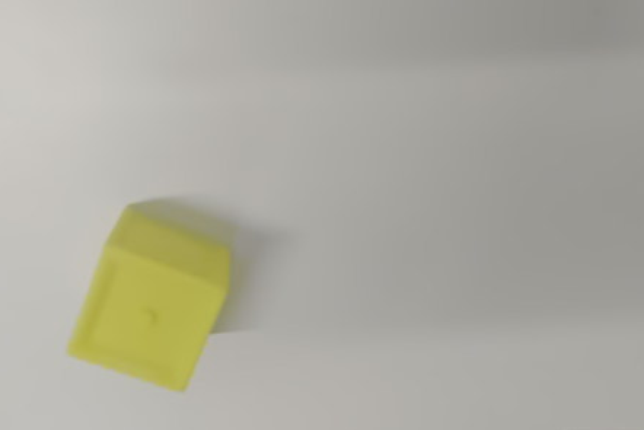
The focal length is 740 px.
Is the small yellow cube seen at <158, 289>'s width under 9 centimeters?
Yes
